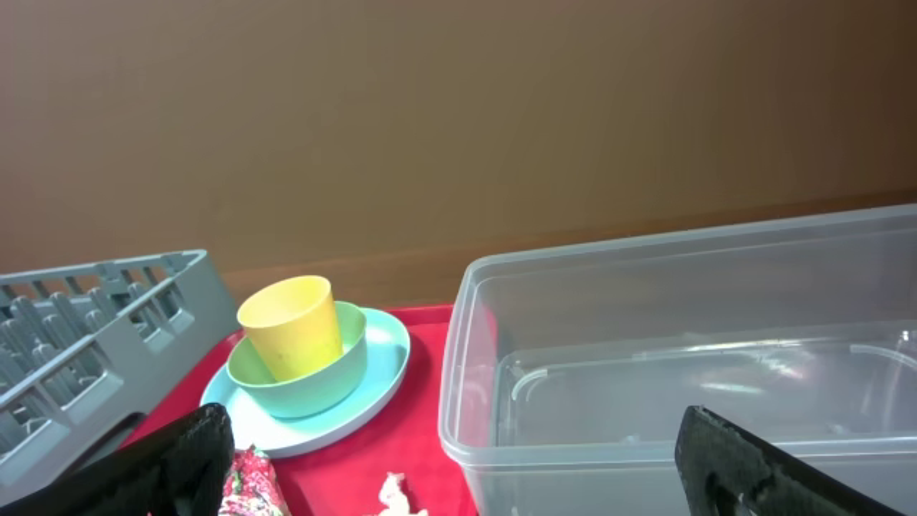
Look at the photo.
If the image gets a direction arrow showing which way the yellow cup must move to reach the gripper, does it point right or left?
Right.
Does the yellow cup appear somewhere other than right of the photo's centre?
Yes.
